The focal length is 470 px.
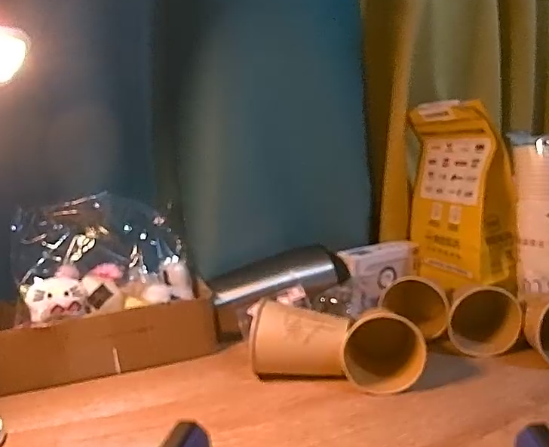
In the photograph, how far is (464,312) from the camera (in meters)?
0.436

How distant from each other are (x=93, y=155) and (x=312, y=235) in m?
0.291

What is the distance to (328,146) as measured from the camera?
1.930 feet

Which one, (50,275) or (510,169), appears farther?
(510,169)

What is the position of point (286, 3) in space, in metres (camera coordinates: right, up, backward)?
(0.005, 0.272, -0.527)

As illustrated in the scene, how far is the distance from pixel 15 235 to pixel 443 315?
18.54 inches

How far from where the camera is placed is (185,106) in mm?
523

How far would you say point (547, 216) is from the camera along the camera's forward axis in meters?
0.441

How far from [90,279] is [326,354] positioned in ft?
0.826

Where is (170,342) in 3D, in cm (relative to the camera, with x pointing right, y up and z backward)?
(-10.9, -11.7, -45.7)

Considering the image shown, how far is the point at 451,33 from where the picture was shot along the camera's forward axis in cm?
62.5

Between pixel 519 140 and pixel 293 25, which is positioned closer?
pixel 519 140

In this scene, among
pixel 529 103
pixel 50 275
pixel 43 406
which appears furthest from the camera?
pixel 529 103

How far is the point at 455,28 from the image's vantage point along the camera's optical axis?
2.059 ft

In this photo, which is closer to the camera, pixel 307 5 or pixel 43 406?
pixel 43 406

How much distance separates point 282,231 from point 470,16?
0.448 meters

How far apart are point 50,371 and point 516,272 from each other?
20.58 inches

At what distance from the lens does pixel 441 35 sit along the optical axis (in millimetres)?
612

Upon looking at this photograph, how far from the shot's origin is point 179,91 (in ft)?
1.725

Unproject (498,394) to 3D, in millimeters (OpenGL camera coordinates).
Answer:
(183, -138, -330)

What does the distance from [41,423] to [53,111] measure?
327 mm

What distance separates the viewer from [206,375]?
42.6cm

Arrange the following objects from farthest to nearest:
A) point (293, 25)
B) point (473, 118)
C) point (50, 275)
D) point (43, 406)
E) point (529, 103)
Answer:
point (529, 103) → point (293, 25) → point (473, 118) → point (50, 275) → point (43, 406)
